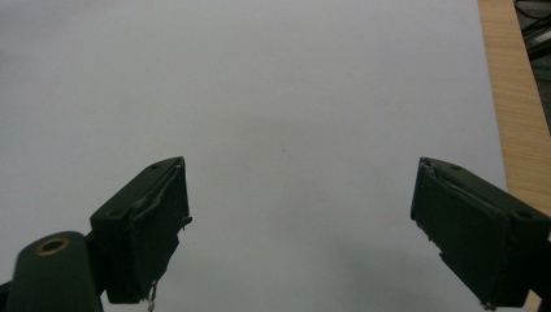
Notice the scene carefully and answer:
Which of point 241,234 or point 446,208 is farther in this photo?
point 241,234

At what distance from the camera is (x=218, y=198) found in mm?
152

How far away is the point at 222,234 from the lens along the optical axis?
0.462 ft

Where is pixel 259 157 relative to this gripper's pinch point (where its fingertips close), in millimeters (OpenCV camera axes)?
(-18, -5, 52)

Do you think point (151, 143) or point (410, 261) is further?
point (151, 143)

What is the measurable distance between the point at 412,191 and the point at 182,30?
226 millimetres

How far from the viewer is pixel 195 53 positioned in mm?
228

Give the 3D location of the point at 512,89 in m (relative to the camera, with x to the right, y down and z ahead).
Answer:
(0.167, -0.047, 0.198)

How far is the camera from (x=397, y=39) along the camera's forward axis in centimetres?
21.8

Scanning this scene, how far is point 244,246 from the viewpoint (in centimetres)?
13.7

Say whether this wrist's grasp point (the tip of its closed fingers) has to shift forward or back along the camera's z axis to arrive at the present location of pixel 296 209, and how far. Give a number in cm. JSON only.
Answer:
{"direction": "forward", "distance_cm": 3.3}

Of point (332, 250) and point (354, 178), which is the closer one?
point (332, 250)

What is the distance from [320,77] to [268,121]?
0.053m

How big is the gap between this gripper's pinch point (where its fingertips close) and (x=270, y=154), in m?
0.055

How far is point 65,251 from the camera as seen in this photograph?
61 mm

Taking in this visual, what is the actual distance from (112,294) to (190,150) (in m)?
0.111

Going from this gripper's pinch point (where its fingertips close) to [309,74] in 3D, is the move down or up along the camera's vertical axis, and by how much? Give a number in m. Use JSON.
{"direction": "up", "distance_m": 0.064}

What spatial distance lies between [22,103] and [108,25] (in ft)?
0.349

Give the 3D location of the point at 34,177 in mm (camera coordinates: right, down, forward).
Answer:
(-146, 13, 170)

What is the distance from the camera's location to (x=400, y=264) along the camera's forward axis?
0.129m

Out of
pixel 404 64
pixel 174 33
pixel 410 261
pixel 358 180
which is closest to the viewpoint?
pixel 410 261

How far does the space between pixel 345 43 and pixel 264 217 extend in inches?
6.00

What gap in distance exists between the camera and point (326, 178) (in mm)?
155

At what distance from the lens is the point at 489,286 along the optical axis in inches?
2.68

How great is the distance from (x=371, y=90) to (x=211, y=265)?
14.6 cm

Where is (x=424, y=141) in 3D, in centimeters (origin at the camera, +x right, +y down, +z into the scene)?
(8.7, -0.9, 16.4)

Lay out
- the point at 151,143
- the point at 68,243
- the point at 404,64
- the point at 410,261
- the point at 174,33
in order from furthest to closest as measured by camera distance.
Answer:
the point at 174,33 > the point at 404,64 > the point at 151,143 > the point at 410,261 > the point at 68,243
